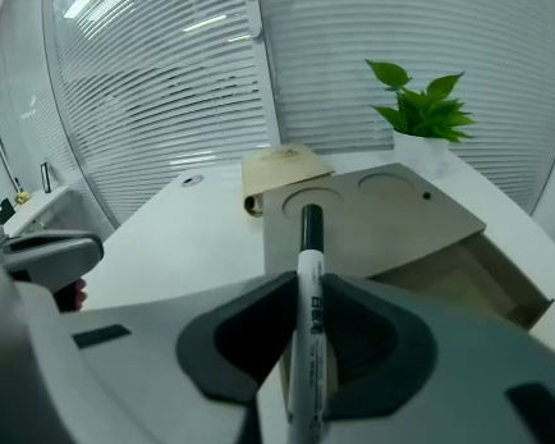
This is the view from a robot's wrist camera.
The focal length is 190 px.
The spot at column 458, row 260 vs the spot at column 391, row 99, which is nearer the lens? spot at column 458, row 260
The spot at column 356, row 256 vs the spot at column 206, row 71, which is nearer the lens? spot at column 356, row 256
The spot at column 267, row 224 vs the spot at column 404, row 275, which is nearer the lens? spot at column 404, row 275
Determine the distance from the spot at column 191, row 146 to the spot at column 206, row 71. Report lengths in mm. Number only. 235
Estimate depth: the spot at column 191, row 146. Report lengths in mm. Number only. 573
